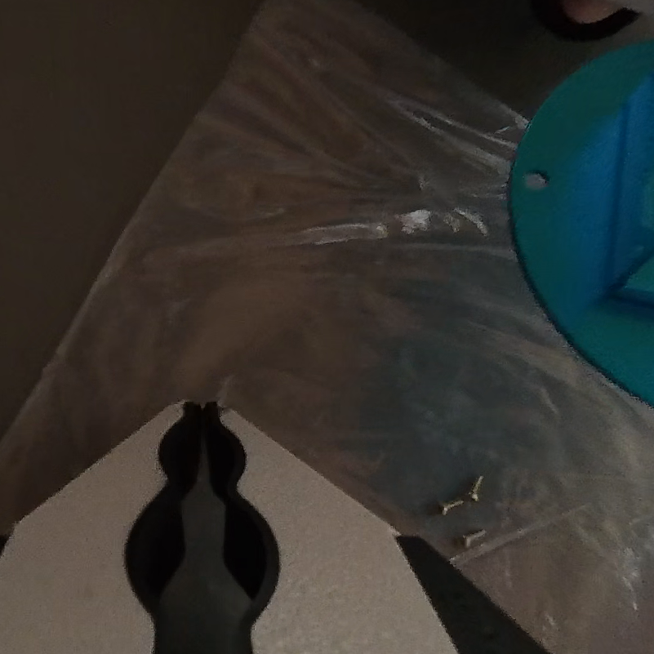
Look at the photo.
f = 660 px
**Question:** Depth estimate for point column 92, row 243, please. Measure in centimetres. Round it.
**Answer:** 16 centimetres

**Question:** Tell me how far into the scene point column 573, row 130 sits, measured from the camera. Measure in centimetres. Round it.
**Answer:** 14 centimetres

**Question:** Give me the range from the camera to point column 463, row 419. Measure in centimetres. Round it.
**Answer:** 17 centimetres

**Question:** Find the depth of point column 580, row 372. Measure in centimetres. Round it.
**Answer:** 18 centimetres

